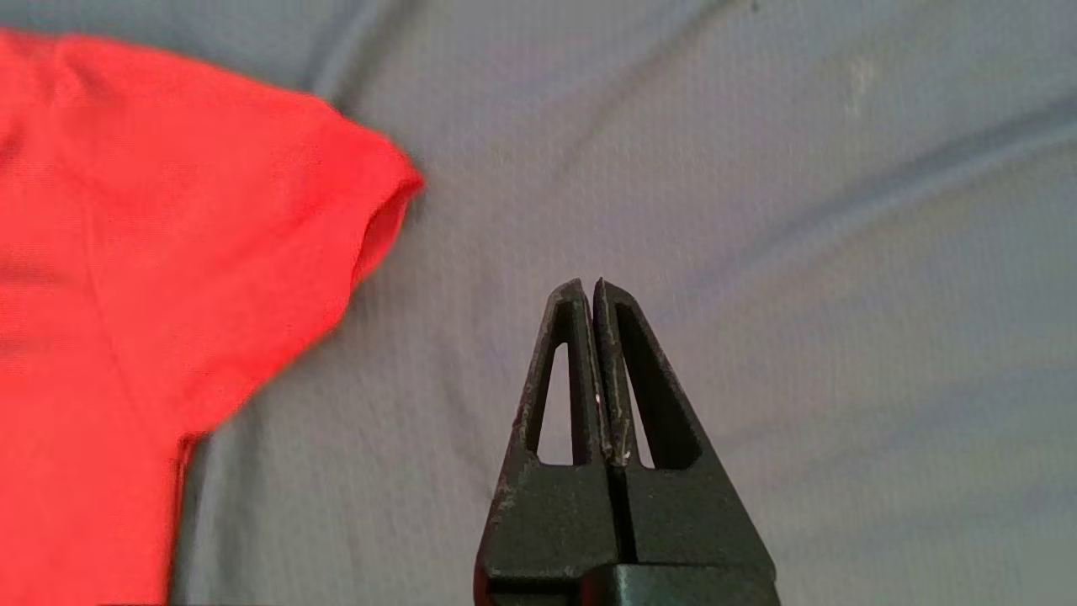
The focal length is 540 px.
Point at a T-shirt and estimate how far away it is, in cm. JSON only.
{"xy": [204, 200], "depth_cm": 23.0}
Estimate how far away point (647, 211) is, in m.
0.263
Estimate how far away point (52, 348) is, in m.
0.229
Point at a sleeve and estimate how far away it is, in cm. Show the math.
Pixel: (245, 192)
Endpoints: (57, 159), (336, 322)
Span in the image = √((336 - 57)² + (322 - 159)²) = 323 px
Real span ≈ 13.7 cm
Depth = focal length × real span / span in the image = 540 × 13.7 / 323 = 22.9 cm
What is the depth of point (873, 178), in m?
0.275
